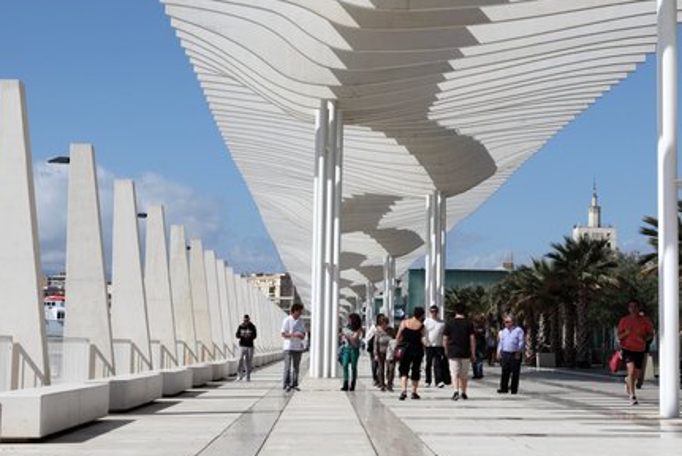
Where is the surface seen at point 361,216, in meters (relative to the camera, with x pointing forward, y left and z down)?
(58.44, -0.86, -0.49)

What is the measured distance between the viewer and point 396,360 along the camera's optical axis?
22.5 m

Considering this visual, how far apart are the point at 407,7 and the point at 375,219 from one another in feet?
118

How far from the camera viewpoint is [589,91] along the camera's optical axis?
108 ft

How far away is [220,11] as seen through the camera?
2621 centimetres

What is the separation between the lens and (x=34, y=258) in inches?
550

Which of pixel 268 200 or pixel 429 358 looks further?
pixel 268 200

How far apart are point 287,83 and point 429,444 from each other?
709 inches

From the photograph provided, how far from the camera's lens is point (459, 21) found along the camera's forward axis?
83.3 ft

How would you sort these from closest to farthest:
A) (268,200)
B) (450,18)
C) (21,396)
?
1. (21,396)
2. (450,18)
3. (268,200)

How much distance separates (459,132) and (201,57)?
8.75m

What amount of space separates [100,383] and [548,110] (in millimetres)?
22004

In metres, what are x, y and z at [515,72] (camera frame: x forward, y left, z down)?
(29.85, -3.71, -3.32)

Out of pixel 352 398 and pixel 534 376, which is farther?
pixel 534 376

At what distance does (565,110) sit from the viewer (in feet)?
116

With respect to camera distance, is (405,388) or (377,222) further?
(377,222)

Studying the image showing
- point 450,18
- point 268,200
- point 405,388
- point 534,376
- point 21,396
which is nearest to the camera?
point 21,396

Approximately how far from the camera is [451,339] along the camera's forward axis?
21011 mm

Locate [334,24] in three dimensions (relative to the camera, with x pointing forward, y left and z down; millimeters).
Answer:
(25394, 115, -3684)

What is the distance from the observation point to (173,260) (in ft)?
99.3

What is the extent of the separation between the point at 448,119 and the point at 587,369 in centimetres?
1512

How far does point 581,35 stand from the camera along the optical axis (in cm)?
2700

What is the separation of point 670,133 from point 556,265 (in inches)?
1438
